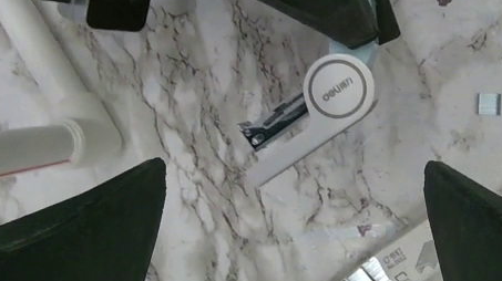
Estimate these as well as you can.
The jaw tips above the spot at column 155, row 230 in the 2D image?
yes
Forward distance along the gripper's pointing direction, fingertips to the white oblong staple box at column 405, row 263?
1.6 cm
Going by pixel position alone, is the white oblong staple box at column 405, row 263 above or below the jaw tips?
below
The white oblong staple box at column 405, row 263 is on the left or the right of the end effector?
right
